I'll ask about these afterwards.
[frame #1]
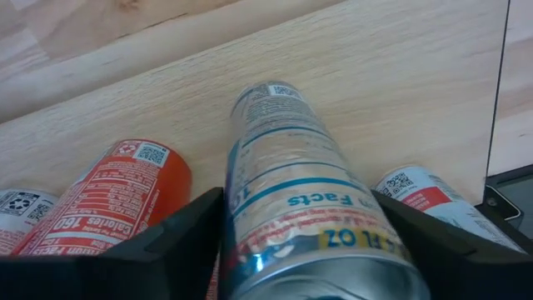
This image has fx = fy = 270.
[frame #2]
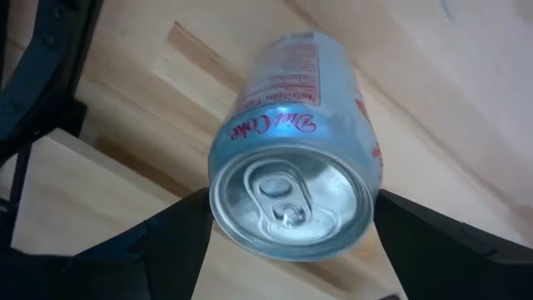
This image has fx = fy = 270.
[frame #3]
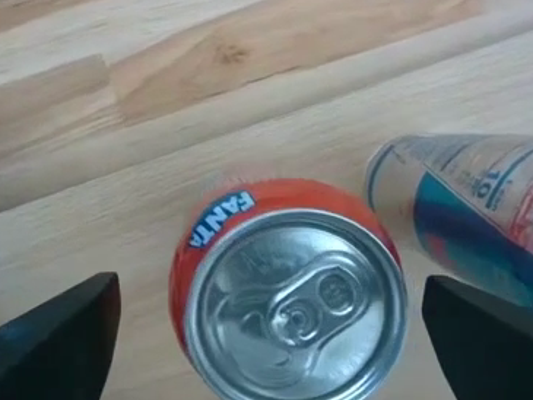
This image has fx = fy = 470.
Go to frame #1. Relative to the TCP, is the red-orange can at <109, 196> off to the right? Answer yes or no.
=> no
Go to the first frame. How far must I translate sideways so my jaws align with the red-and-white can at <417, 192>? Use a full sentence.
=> To be in line with the red-and-white can at <417, 192>, the fingertips should slide 9.1 cm right.
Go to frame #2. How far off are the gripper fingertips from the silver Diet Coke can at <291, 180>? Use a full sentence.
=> The Euclidean distance from the gripper fingertips to the silver Diet Coke can at <291, 180> is 1.9 cm.
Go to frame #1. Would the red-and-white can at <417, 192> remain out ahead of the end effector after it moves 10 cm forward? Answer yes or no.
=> no
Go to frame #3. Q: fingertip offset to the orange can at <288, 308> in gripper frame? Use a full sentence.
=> Seen from the gripper's frame, the fingertips reach the orange can at <288, 308> by moving 0.4 cm right, 0.5 cm down and 0.2 cm forward.
